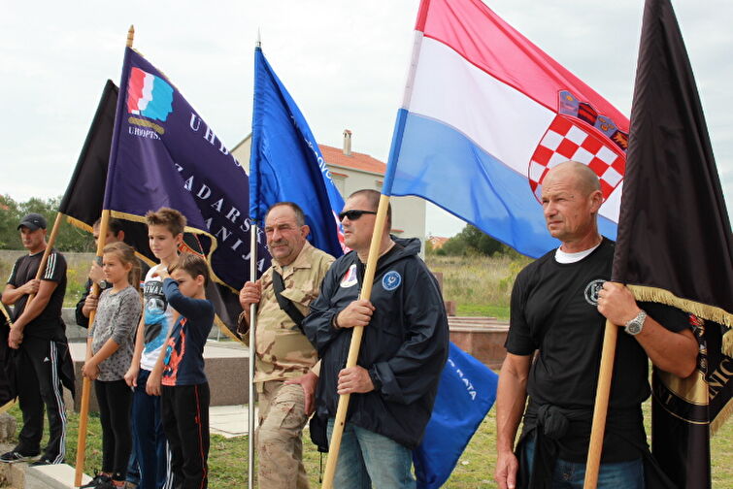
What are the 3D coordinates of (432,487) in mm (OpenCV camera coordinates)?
(384, 1415, 4348)

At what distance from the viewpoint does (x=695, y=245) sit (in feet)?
9.53

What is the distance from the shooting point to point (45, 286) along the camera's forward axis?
6.43m

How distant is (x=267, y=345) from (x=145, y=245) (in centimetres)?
226

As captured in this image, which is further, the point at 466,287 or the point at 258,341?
the point at 466,287

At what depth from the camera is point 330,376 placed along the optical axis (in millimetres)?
3844

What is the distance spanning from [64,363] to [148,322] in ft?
6.34

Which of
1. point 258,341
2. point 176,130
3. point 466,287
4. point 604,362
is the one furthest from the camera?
point 466,287

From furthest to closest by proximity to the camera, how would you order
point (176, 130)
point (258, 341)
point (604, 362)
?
point (176, 130) > point (258, 341) > point (604, 362)

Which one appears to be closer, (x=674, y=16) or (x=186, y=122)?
(x=674, y=16)

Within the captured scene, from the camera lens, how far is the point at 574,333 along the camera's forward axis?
9.74ft

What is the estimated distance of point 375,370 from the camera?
3.63m

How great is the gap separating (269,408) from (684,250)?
256cm

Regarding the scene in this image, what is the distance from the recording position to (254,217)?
5277 mm

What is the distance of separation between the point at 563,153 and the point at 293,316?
183cm

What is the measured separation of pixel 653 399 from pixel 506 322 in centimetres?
1450

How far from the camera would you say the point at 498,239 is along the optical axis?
151 inches

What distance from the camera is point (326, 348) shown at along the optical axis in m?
3.92

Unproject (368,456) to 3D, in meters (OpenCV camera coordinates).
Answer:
(0.01, 1.06, 3.74)

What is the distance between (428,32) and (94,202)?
3715 mm

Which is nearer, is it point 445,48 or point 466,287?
point 445,48

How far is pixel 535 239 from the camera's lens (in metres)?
3.87

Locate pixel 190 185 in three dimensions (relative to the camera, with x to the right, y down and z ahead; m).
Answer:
(-1.40, -0.47, 5.96)
